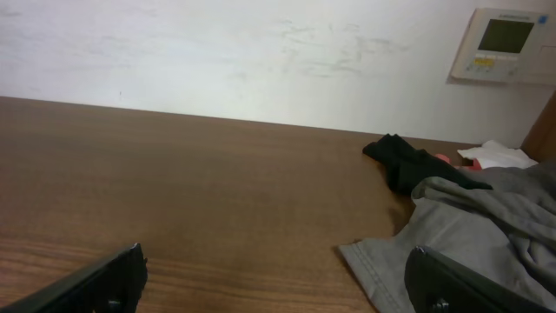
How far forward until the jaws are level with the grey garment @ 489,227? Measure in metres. 0.170 m
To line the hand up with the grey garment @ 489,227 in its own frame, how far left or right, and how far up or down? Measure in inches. 9.0 in to the right, then 4.8 in down
